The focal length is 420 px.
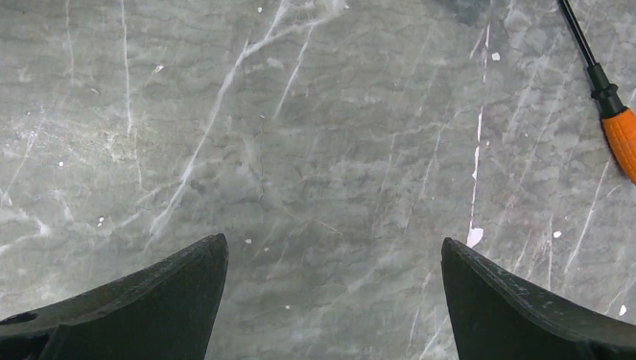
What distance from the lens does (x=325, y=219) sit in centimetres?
24.3

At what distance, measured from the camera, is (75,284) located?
0.20 m

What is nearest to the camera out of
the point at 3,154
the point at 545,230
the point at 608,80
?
the point at 3,154

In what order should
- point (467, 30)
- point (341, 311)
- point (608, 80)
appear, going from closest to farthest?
point (341, 311)
point (467, 30)
point (608, 80)

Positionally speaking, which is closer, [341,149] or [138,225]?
[138,225]

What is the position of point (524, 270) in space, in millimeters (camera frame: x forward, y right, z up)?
(293, 153, -67)

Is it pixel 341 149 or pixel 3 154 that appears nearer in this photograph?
pixel 3 154

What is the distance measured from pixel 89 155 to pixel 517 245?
0.902ft

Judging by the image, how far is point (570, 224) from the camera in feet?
1.01

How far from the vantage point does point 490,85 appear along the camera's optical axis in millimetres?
282

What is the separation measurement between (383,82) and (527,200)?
0.14 m

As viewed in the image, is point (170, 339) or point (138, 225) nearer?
point (170, 339)

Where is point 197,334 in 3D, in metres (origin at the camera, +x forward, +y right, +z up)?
(0.121, -0.035, -0.045)

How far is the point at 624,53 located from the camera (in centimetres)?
32.9

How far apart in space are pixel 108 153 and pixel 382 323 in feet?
0.59

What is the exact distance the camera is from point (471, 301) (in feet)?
0.36

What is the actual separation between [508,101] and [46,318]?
0.958 ft

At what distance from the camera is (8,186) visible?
0.639ft

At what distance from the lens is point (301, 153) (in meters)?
0.24

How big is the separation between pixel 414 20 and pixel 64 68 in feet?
0.64

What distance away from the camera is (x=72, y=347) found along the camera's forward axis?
0.07 meters

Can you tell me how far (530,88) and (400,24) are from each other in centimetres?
11.4

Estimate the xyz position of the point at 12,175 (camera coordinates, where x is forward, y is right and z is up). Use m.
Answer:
(0.196, -0.137, 0.002)
